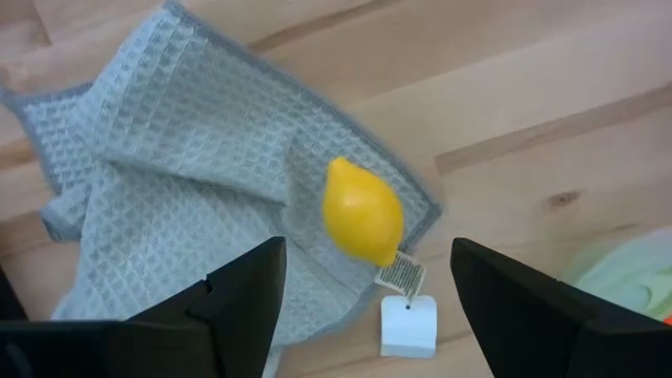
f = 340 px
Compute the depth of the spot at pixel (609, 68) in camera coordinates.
Depth: 0.214 m.
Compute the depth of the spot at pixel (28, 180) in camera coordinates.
Depth: 0.239 m.
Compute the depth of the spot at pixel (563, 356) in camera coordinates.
Depth: 0.061 m.
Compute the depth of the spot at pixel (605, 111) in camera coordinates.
Depth: 0.219 m.
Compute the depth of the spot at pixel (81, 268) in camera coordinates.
Depth: 0.207 m.
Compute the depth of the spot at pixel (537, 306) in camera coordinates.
Depth: 0.067 m.
